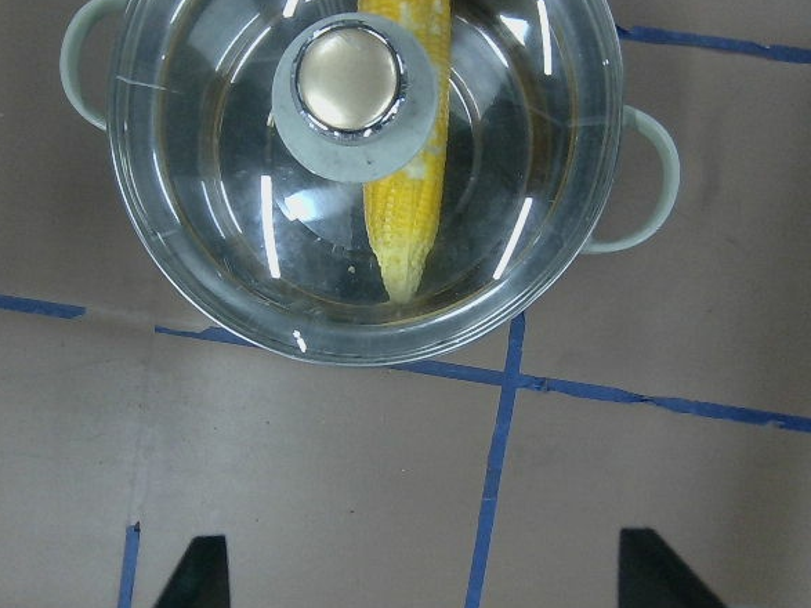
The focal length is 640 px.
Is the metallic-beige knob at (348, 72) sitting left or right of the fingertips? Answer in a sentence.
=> Relative to the end effector, the metallic-beige knob at (348, 72) falls on the left.
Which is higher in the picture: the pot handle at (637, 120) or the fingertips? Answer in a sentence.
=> The pot handle at (637, 120) is higher in the picture.
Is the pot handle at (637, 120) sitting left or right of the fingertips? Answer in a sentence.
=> Relative to the end effector, the pot handle at (637, 120) falls on the right.
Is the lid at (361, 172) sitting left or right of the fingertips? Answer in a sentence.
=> Relative to the end effector, the lid at (361, 172) falls on the left.
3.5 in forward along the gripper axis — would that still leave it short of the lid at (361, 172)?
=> Yes.
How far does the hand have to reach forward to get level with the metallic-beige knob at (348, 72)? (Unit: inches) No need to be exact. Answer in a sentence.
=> The fingertips would come level with the metallic-beige knob at (348, 72) after a forward move of 4 in.
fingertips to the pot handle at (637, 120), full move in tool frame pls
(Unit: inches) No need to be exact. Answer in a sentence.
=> In the gripper's own frame, the offset from the fingertips to the pot handle at (637, 120) is 5 in right, 5 in up and 6 in forward.
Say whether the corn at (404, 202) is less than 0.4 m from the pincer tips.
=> Yes.
